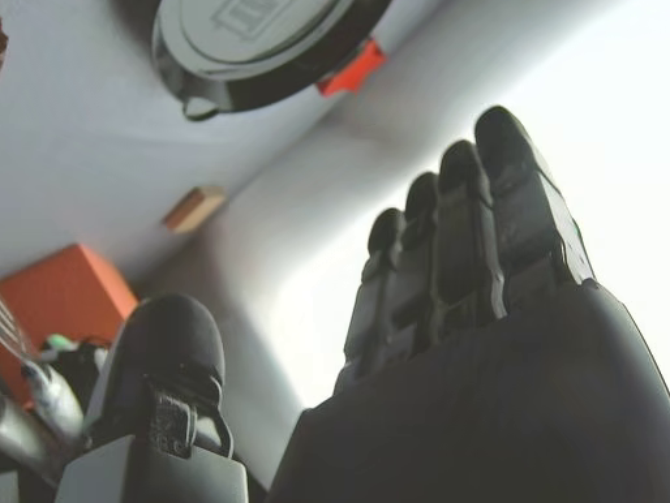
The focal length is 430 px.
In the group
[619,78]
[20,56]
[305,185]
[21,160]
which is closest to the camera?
[20,56]

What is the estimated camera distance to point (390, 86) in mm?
436

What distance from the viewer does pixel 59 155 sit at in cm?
29.5

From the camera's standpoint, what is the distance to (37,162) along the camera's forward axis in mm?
289

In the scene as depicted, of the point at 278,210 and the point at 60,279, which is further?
the point at 278,210

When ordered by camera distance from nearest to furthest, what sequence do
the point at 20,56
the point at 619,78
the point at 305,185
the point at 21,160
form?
the point at 20,56
the point at 21,160
the point at 619,78
the point at 305,185

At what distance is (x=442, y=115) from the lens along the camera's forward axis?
0.428m

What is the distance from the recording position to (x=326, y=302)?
1.825 feet

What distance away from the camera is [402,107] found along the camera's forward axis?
0.439 m

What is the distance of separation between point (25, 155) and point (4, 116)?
1.55 inches

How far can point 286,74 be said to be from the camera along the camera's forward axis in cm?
32.6

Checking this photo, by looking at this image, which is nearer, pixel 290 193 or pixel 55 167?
pixel 55 167

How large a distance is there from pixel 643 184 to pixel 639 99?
76mm

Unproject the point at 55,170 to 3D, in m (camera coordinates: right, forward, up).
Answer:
(-0.181, 0.306, 0.052)

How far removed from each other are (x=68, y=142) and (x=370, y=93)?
0.884 feet

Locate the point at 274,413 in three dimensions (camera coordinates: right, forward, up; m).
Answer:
(-0.095, 0.666, -0.254)

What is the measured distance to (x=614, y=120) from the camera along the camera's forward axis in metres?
0.375

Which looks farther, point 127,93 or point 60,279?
point 60,279

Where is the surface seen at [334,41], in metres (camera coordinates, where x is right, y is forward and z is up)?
(0.001, 0.321, 0.149)

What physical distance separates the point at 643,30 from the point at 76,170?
0.454m

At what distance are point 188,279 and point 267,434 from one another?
0.922 feet

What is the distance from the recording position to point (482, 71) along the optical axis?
40.3cm

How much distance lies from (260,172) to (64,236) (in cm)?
20.3
